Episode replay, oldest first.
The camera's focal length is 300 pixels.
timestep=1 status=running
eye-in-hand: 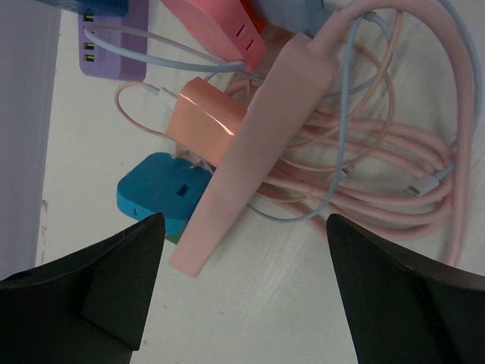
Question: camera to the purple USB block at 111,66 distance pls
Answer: ~10.1 in.

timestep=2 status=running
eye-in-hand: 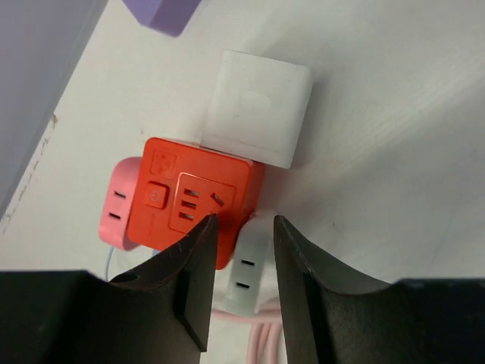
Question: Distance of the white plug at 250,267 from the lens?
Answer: ~5.9 in.

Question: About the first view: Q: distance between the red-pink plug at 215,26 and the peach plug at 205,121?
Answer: ~2.0 in.

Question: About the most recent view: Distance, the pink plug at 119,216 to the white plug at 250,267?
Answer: ~3.1 in.

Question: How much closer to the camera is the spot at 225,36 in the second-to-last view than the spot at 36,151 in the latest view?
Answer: 9.1 in.

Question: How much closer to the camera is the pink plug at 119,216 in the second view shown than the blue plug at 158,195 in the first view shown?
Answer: 1.9 in.

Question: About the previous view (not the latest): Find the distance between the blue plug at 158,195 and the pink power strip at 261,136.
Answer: ~3.6 in.

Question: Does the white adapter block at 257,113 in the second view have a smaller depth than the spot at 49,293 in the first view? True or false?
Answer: False.

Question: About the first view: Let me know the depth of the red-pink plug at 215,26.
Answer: ~6.0 in.

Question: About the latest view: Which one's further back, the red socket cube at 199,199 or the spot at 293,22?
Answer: The spot at 293,22.

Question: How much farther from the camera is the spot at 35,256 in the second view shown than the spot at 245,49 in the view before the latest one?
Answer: 10.6 in.

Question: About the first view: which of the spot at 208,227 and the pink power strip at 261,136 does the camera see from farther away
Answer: The spot at 208,227.

